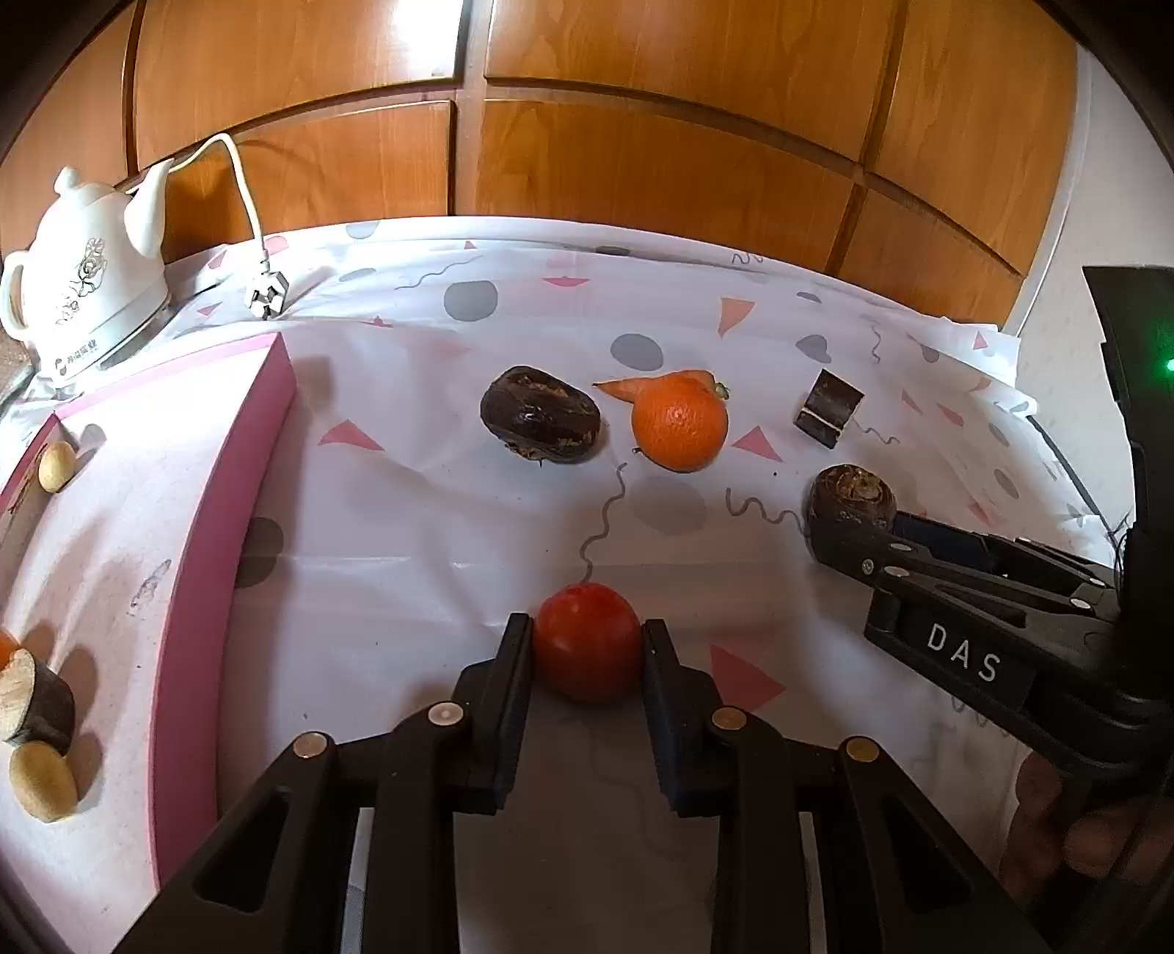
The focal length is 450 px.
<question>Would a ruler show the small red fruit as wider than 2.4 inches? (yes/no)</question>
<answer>No.</answer>
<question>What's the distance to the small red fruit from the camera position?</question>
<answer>About 4.1 inches.</answer>
